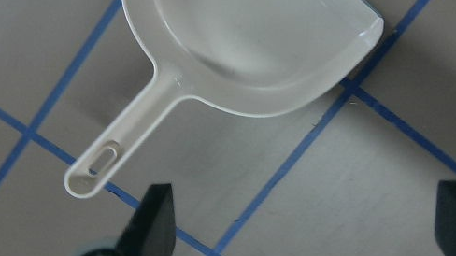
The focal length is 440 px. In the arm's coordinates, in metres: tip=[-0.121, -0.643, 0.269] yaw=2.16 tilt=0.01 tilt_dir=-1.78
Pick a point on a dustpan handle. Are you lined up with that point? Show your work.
Dustpan handle: pixel (93, 169)
Spot straight below the gripper: (293, 62)
Offset right in the image ≈ -0.185 m
Offset up in the image ≈ -0.087 m
Image right, in the arm's axes = (cos(yaw), sin(yaw)) = (cos(2.16), sin(2.16)) = (-0.556, 0.831)
Image up, in the arm's axes = (-sin(yaw), cos(yaw)) = (-0.831, -0.556)
Move = offset right × image right + offset up × image up = -0.185 × (-0.556, 0.831) + (-0.087) × (-0.831, -0.556) = (0.175, -0.105) m
New position = tip + move = (-0.121, -0.643) + (0.175, -0.105) = (0.054, -0.748) m
Distance to move = √(0.175² + (-0.105)²) = 0.204 m
Lined up (within 0.02 m)? 0.204 ≥ 0.02, so no
